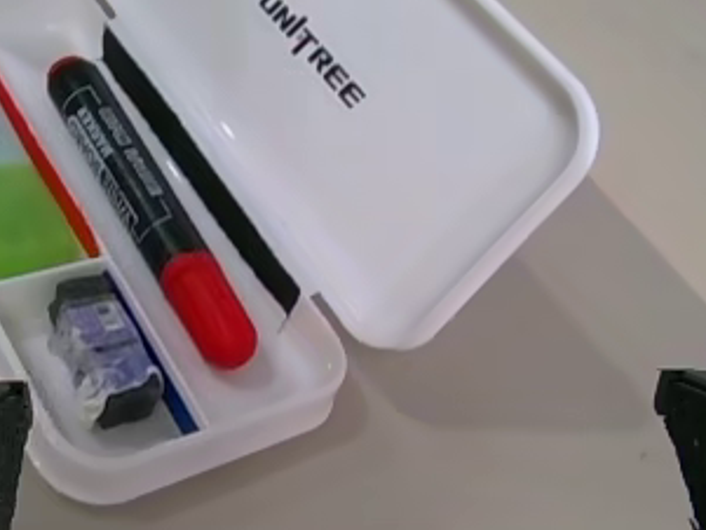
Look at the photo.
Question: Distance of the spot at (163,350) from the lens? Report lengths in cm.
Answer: It's 25 cm away.

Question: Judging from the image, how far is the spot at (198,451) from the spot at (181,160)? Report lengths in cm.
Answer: ~11 cm

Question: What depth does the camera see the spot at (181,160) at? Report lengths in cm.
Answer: The camera is 31 cm from the spot at (181,160).

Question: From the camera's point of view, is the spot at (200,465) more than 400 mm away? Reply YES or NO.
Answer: NO.

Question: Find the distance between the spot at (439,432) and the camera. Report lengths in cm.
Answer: 28 cm or so.

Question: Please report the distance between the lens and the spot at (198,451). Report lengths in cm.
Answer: That's 23 cm.

